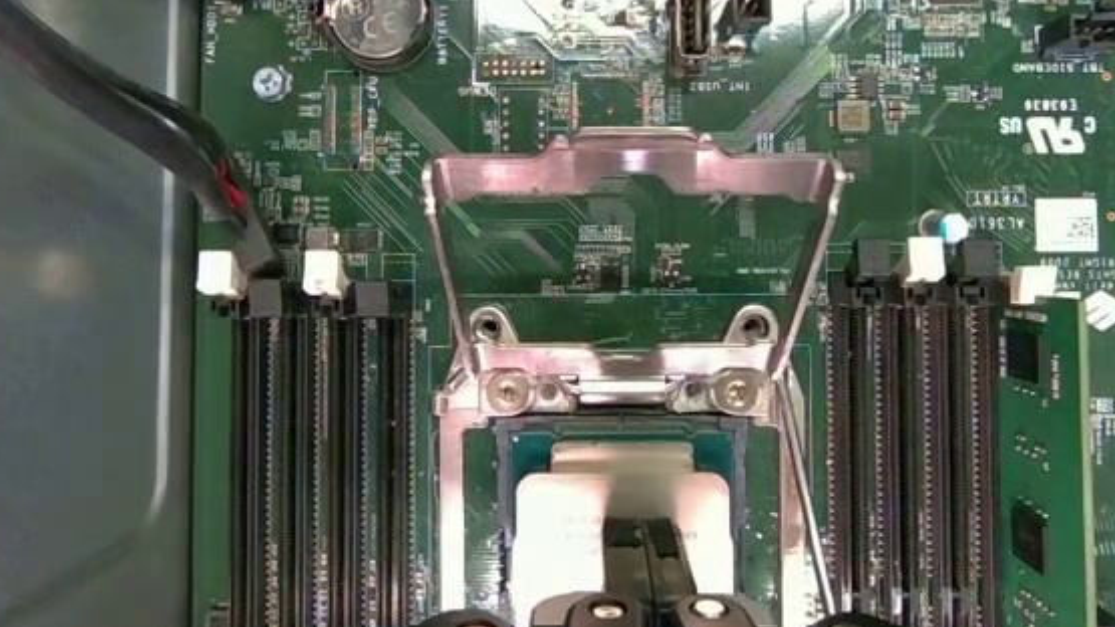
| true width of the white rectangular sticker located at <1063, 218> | 1.3 centimetres |
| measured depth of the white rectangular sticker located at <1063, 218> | 16.7 centimetres |
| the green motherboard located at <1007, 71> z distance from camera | 16.9 centimetres |
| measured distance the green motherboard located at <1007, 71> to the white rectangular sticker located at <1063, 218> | 3.3 centimetres |
